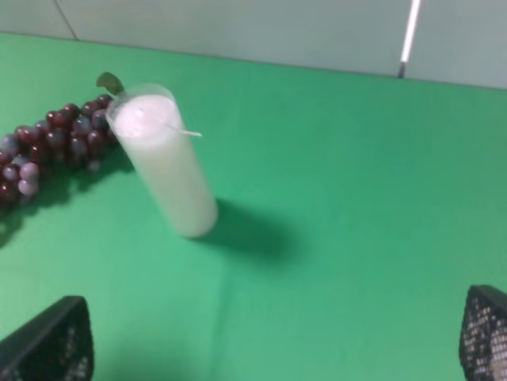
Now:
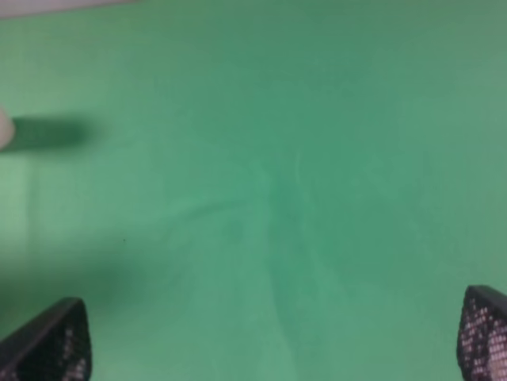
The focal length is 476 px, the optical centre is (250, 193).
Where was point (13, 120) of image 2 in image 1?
[216, 199]
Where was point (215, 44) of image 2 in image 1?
[453, 156]
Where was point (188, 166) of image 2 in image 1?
[395, 329]
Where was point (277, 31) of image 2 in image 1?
out of view
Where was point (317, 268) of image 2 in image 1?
out of view
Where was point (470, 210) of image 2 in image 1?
out of view
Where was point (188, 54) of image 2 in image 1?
[417, 161]
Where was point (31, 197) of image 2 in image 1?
[220, 309]
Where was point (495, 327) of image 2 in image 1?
on the gripper
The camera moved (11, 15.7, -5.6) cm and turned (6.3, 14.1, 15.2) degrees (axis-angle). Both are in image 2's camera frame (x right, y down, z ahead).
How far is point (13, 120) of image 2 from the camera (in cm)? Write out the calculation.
Match in image 1: (216, 199)
Lens distortion: small
Without the rotation = (216, 199) rotated by (-6.3, -14.1, -15.2) degrees = (104, 278)
Disparity in y = 278 - 120 = 158 px
Pixels from centre = 278 - 193 = 85 px
Depth = (focal length · move down - pixels from centre · move ahead) / disparity = (476 · 15.7 - 85 · (-5.6)) / 158 = (7473.2 - (-476)) / 158 = 7949.2 / 158 = 50.3 cm
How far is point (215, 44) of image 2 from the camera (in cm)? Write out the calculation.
Match in image 1: (453, 156)
Lens distortion: small
Without the rotation = (453, 156) rotated by (-6.3, -14.1, -15.2) degrees = (317, 175)
Disparity in y = 175 - 44 = 131 px
Pixels from centre = 175 - 193 = -18 px
Depth = (focal length · move down - pixels from centre · move ahead) / disparity = (476 · 15.7 - (-18) · (-5.6)) / 131 = (7473.2 - 100.8) / 131 = 7372.4 / 131 = 56.3 cm
